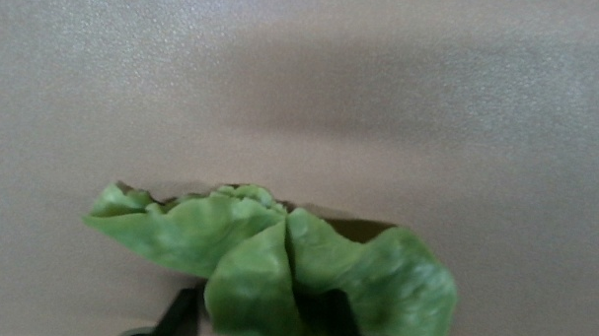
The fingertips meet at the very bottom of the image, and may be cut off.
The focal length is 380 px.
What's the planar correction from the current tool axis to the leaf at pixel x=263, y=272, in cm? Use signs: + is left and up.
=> (-0.3, +3.4)
